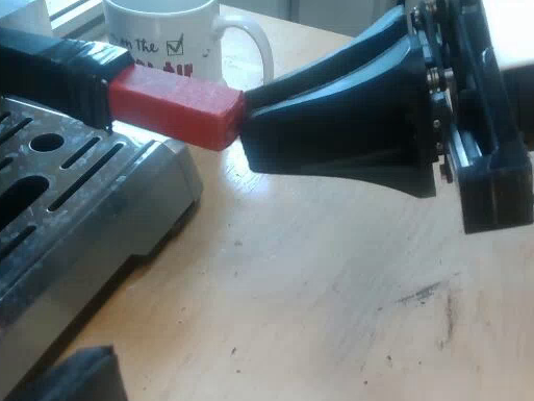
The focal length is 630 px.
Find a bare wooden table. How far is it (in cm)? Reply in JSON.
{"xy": [328, 307], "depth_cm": 37.2}
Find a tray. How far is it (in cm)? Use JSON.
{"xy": [68, 203], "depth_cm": 33.8}
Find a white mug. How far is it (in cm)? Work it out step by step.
Location: (167, 25)
Endpoints: (107, 28), (261, 28)
Size in pixels = 261 - 107 = 154 px
Physical size: about 10.7 cm
Distance from the camera = focal length * physical size / size in pixels = 630 * 10.7 / 154 = 43.8 cm
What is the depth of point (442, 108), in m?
0.210
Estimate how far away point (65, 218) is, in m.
0.330
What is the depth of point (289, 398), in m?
0.325
